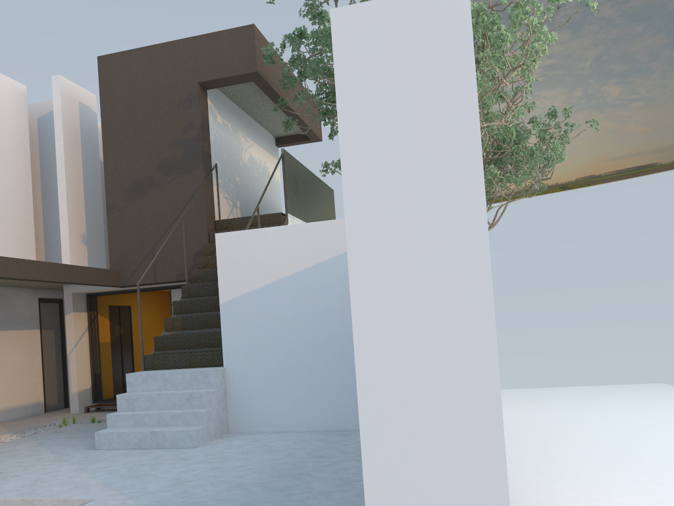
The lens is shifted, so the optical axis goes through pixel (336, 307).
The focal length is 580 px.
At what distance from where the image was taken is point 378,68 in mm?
2029

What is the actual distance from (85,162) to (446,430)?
1029cm

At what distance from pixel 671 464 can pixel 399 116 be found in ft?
21.0

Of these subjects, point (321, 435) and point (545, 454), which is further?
point (545, 454)

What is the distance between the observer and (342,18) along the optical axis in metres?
2.06

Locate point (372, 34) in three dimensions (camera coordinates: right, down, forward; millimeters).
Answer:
(126, -957, 2037)

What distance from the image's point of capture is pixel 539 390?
13.7m

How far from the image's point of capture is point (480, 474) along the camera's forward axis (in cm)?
193

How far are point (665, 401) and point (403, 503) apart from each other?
35.4 ft

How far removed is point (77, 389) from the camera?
9.85 meters

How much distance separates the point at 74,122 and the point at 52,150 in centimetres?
105

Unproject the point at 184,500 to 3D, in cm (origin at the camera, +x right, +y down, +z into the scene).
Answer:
(-104, 131, 396)

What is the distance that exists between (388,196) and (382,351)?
0.54m

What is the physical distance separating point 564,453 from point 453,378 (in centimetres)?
637

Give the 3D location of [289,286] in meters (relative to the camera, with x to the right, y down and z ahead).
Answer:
(-0.51, -0.24, 6.34)

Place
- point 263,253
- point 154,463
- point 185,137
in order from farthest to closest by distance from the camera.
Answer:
point 185,137 > point 263,253 > point 154,463

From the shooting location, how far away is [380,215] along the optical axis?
6.64ft

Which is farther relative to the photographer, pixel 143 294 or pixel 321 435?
pixel 143 294

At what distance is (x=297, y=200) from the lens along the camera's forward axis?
31.7 ft

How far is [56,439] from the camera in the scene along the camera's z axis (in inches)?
272

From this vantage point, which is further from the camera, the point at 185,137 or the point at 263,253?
the point at 185,137

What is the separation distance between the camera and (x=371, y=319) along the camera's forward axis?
79.7 inches

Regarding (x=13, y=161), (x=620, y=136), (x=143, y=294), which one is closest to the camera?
(x=13, y=161)
